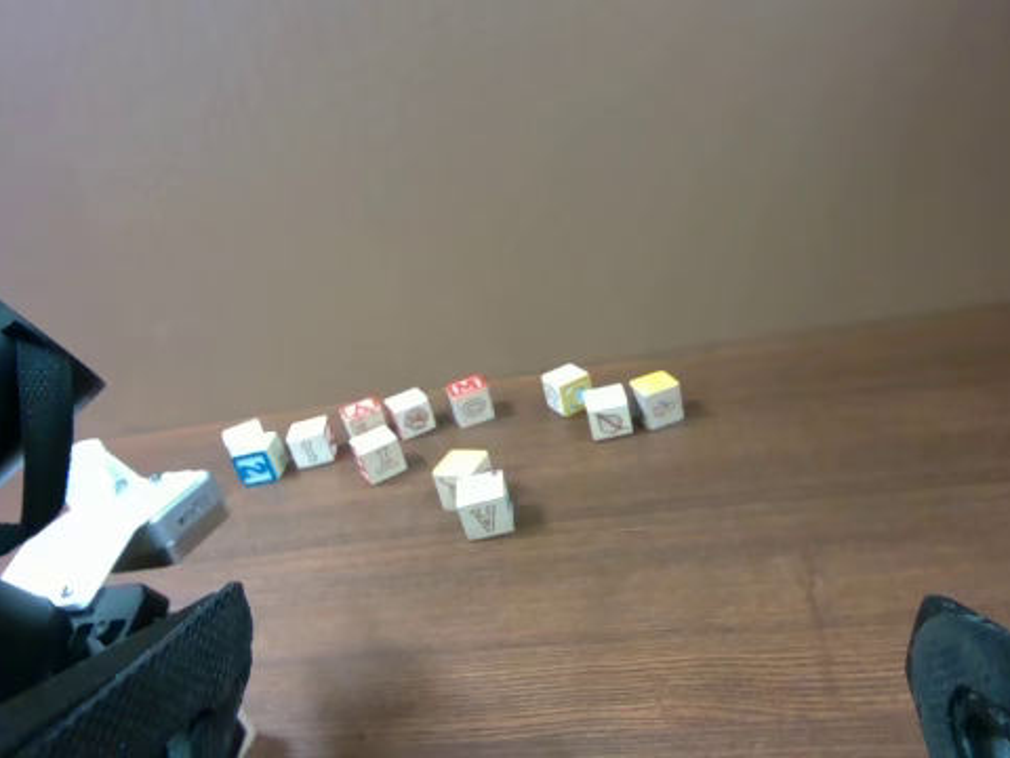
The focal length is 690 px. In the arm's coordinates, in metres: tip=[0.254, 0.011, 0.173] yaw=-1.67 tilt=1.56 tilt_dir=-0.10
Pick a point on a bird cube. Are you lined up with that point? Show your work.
Bird cube: pixel (379, 453)
Spot straight below the gripper: below the picture
Error right in the picture ~ -0.184 m
Error up in the picture ~ 0.366 m
Picture right, in the arm's axes = (cos(yaw), sin(yaw)) = (cos(-1.67), sin(-1.67)) = (-0.099, -0.995)
Picture up, in the arm's axes = (-sin(yaw), cos(yaw)) = (0.995, -0.099)
Move = error right * picture right + error up * picture up = -0.184 * (-0.099, -0.995) + 0.366 * (0.995, -0.099) = (0.382, 0.147) m
Goal = tip + move = (0.254, 0.011) + (0.382, 0.147) = (0.636, 0.158) m
Length of the move = sqrt(0.382**2 + 0.147**2) = 0.409 m
Lined up (within 0.02 m)? 0.409 >= 0.02, so no
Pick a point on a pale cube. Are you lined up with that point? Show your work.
Pale cube: pixel (482, 491)
Spot straight below the gripper: below the picture
Error right in the picture ~ -0.092 m
Error up in the picture ~ 0.283 m
Picture right, in the arm's axes = (cos(yaw), sin(yaw)) = (cos(-1.67), sin(-1.67)) = (-0.099, -0.995)
Picture up, in the arm's axes = (-sin(yaw), cos(yaw)) = (0.995, -0.099)
Move = error right * picture right + error up * picture up = -0.092 * (-0.099, -0.995) + 0.283 * (0.995, -0.099) = (0.291, 0.064) m
Goal = tip + move = (0.254, 0.011) + (0.291, 0.064) = (0.545, 0.075) m
Length of the move = sqrt(0.291**2 + 0.064**2) = 0.298 m
Lined up (within 0.02 m)? 0.298 >= 0.02, so no
